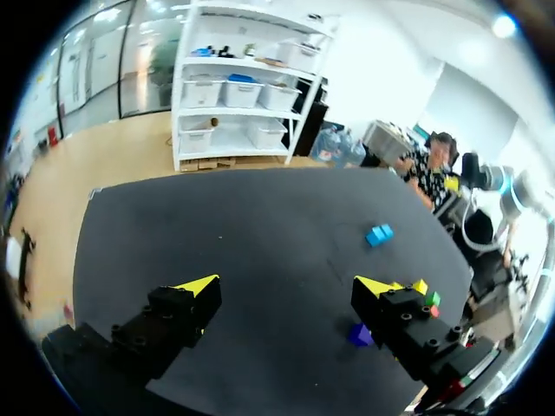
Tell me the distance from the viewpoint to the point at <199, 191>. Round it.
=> I'd estimate 35 cm.
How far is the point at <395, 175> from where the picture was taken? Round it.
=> 79 cm.
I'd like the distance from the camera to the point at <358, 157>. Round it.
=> 191 cm or so.
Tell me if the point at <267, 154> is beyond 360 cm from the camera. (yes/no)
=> no
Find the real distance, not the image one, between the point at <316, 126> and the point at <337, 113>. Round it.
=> Roughly 63 cm.
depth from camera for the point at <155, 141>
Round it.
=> It's roughly 153 cm from the lens.
